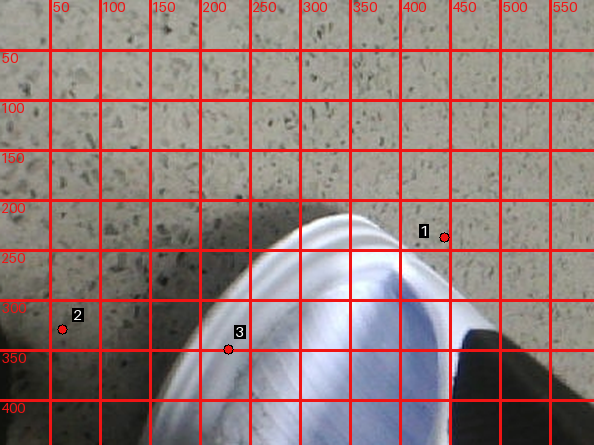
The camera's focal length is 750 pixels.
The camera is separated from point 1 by 22.7 cm.
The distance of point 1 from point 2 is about 12.5 cm.
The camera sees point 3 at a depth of 13.0 cm.
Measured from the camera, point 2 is 13.7 cm away.
